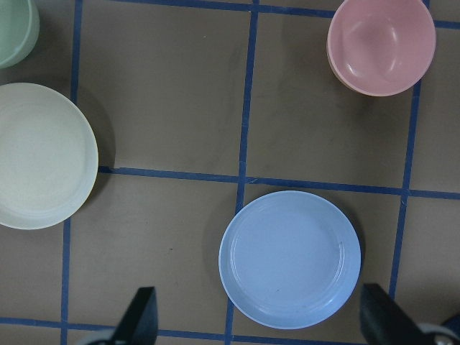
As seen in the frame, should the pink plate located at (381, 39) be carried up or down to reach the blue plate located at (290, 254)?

down

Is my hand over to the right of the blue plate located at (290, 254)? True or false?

false

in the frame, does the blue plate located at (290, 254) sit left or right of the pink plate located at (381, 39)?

left

